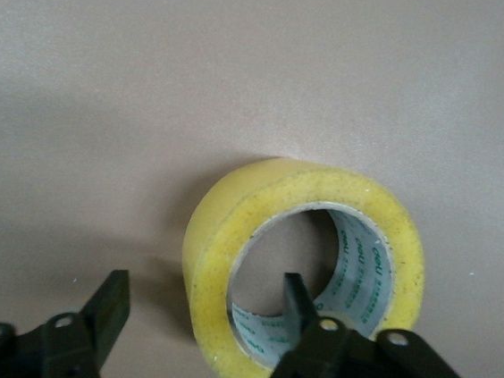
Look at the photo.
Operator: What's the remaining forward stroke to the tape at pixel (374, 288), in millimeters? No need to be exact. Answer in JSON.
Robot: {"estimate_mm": 7}
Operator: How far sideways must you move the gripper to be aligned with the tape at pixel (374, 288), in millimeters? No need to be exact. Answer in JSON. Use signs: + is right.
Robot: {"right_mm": 83}
